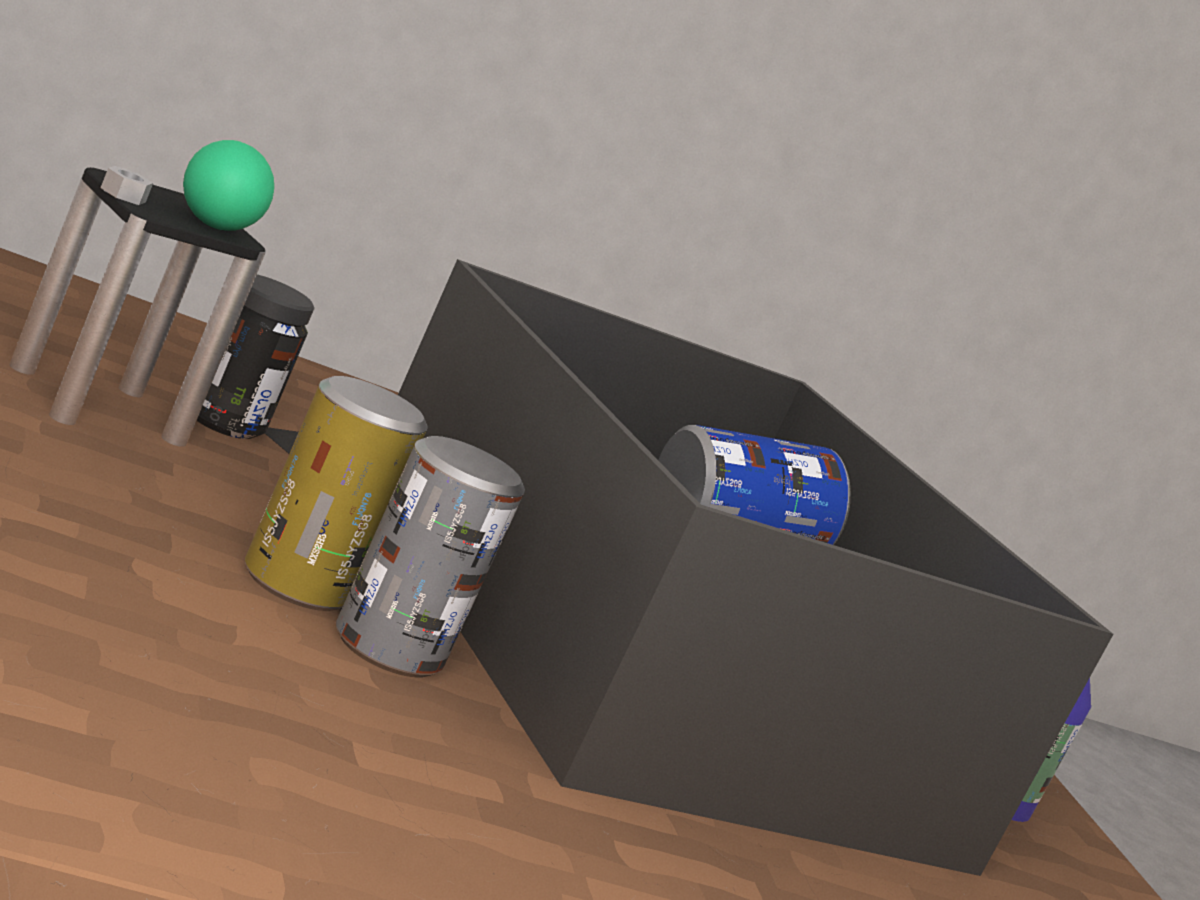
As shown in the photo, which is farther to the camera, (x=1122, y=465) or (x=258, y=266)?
(x=1122, y=465)

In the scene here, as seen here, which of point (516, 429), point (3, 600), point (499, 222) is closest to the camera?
point (3, 600)

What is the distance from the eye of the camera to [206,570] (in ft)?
3.704

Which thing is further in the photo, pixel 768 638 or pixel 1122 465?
pixel 1122 465

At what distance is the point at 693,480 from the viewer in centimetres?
126.2

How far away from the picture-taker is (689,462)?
1269 millimetres

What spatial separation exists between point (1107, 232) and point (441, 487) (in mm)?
3517

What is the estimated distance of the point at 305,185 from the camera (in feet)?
12.251

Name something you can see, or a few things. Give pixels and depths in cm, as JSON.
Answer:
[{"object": "can", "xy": [429, 556], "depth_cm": 108.7}, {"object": "nut", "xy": [126, 185], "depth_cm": 123.0}]

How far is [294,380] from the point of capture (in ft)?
5.110

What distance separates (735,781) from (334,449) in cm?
28.8

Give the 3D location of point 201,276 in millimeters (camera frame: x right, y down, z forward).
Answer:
(-742, -323, 3737)

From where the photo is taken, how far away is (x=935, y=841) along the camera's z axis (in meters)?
1.184

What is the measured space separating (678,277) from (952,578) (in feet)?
9.180

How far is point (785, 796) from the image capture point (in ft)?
3.696

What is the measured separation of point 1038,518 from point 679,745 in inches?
143.31

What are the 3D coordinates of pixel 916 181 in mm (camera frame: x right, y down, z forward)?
(655, -555, 4151)

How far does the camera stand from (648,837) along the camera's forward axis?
1.054 metres
